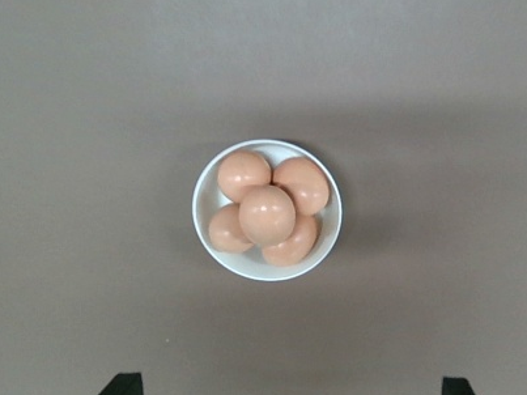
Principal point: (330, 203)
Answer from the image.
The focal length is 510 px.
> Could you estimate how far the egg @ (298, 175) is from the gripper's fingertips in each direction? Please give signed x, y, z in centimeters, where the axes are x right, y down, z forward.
-1.4, -8.1, 23.2
